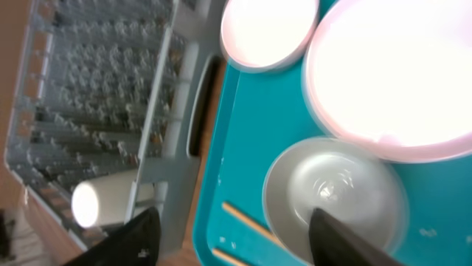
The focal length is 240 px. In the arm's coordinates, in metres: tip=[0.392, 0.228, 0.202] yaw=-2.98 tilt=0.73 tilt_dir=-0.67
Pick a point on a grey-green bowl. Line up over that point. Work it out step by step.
Grey-green bowl: at (339, 193)
Going straight down, the gripper lands at: (327, 178)
Offset right in the image ≈ 0.012 m
Offset up in the image ≈ -0.014 m
Image right, in the arm's axes = (cos(yaw), sin(yaw)) = (cos(-2.98), sin(-2.98)) = (-0.987, -0.161)
Image up, in the arm's axes = (-sin(yaw), cos(yaw)) = (0.161, -0.987)
Move = offset right × image right + offset up × image up = 0.012 × (-0.987, -0.161) + (-0.014) × (0.161, -0.987) = (-0.014, 0.012) m
Target = tip + move = (0.392, 0.228) + (-0.014, 0.012) = (0.378, 0.240) m
Length of the move = √((-0.014)² + 0.012²) = 0.018 m
Lined up before moving (within 0.02 m)? 0.018 < 0.02, so yes
